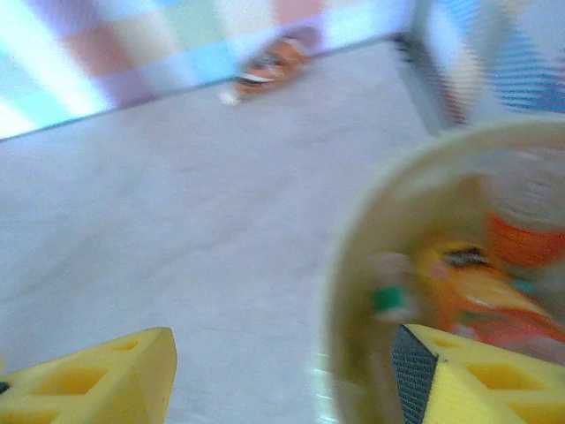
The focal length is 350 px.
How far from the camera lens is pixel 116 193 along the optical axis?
2.012 feet

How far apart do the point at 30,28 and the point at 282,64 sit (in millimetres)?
400

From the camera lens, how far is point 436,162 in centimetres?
23.6

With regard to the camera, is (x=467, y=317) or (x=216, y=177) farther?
(x=216, y=177)

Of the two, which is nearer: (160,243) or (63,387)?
(63,387)

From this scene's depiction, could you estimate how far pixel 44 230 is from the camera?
1.992 ft

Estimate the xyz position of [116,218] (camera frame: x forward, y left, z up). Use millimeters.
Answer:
(592, 278, -9)

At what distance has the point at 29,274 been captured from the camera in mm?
577

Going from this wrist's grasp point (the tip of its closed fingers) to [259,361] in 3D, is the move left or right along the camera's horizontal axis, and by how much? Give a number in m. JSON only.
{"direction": "left", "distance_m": 0.027}

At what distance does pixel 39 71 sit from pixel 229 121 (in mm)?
338

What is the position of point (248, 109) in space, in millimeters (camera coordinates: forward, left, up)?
(641, 55, 192)

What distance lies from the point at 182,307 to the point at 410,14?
63.6cm

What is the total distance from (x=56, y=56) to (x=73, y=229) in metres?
0.294

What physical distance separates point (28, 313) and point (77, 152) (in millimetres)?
304

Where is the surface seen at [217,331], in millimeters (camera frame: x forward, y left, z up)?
(487, 85, -167)

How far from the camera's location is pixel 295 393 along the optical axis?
0.439 metres

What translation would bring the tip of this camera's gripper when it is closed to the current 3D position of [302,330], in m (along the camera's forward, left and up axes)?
(0.376, -0.031, -0.124)

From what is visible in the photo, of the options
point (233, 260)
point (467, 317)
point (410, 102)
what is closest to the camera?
point (467, 317)

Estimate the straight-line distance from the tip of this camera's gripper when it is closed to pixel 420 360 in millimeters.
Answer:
34

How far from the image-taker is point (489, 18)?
18.26 inches

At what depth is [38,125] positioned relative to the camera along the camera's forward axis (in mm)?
706

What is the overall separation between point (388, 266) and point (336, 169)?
0.970 feet

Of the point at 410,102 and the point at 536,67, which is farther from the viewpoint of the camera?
the point at 410,102

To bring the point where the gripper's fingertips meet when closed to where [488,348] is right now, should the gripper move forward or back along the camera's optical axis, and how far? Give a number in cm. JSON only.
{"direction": "back", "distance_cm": 1.9}

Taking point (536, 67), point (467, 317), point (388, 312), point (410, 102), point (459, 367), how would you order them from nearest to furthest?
point (459, 367) → point (467, 317) → point (388, 312) → point (536, 67) → point (410, 102)

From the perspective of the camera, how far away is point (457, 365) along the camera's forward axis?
0.067 meters

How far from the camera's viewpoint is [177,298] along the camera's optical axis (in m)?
0.517
